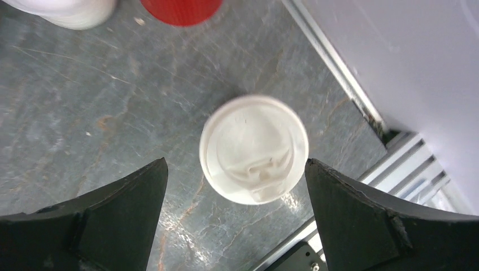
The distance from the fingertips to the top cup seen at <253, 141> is 1.8 in.
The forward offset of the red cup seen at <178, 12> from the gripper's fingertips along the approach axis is 7.6 in.
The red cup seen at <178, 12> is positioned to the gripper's left.
